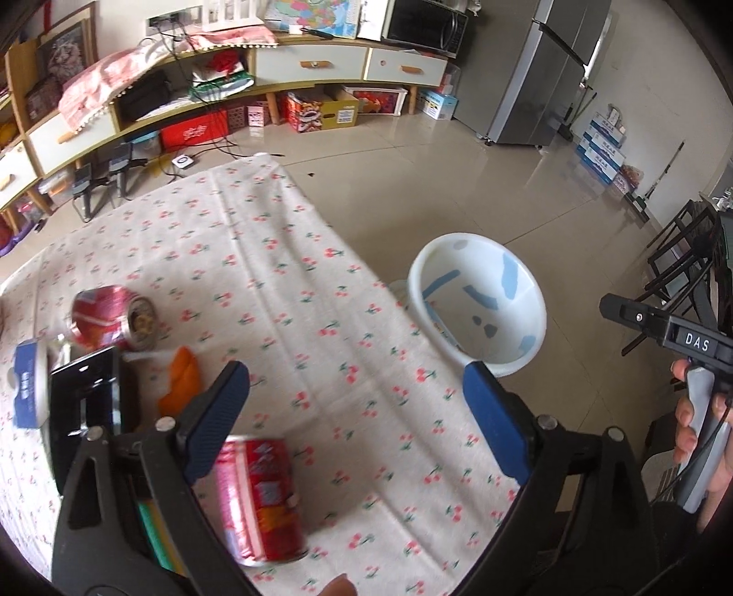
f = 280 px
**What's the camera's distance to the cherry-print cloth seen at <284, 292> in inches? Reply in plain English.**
The camera sees the cherry-print cloth seen at <284, 292> at a depth of 9.9 in.

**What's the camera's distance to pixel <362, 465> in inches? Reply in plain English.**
The camera sees pixel <362, 465> at a depth of 7.1 in.

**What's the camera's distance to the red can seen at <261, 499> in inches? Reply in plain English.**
The camera sees the red can seen at <261, 499> at a depth of 4.7 in.

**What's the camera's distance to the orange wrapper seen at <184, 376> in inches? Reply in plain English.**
The camera sees the orange wrapper seen at <184, 376> at a depth of 7.0 in.

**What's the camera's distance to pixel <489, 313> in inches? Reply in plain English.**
The camera sees pixel <489, 313> at a depth of 16.4 in.

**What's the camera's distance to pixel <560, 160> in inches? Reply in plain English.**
The camera sees pixel <560, 160> at a depth of 62.4 in.

